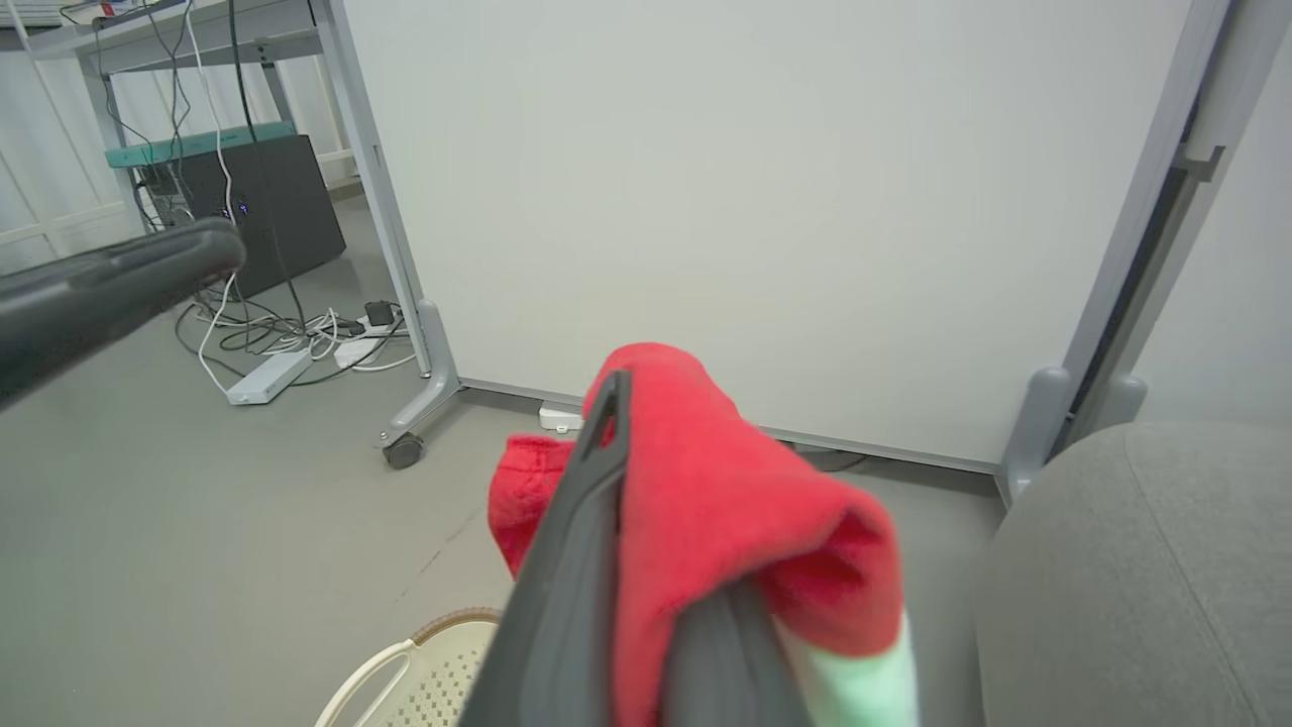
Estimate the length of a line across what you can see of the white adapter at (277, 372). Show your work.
Physical size ≈ 20.9 cm
Edges: (237, 404), (307, 349)
Size in the image = √((307 − 237)² + (404 − 349)²) = 89 px
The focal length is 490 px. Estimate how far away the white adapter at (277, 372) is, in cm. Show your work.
Depth = focal length × physical size / size in the image = 490 × 20.9 / 89 = 115.1 cm
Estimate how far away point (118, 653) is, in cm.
57.9
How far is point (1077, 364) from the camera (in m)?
0.568
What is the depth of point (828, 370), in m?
0.682
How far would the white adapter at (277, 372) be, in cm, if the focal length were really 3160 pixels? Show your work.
Depth = focal length × physical size / size in the image = 3160 × 20.9 / 89 = 742.1 cm
